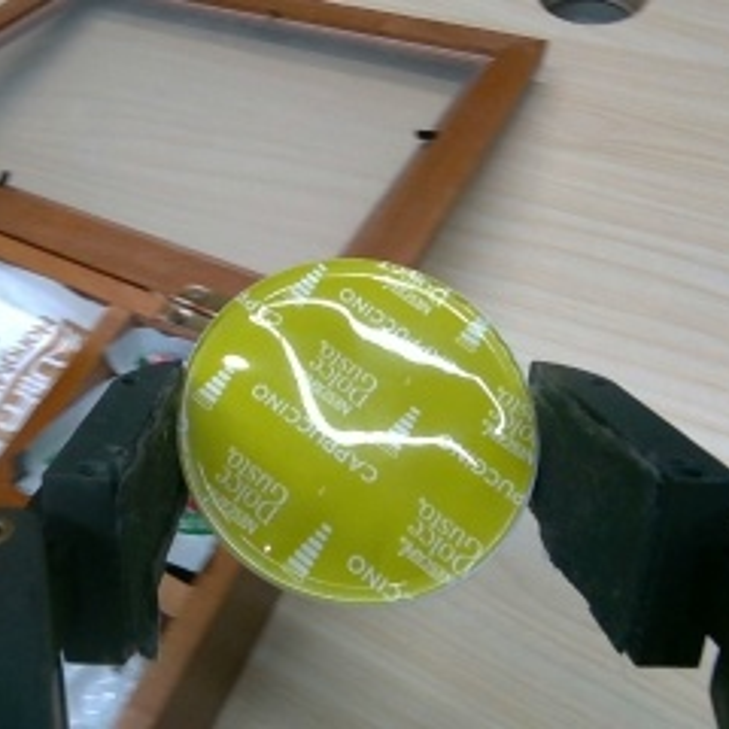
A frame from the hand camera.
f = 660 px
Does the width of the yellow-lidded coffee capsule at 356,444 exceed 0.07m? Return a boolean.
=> False
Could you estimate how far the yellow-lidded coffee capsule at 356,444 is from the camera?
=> 0.08m
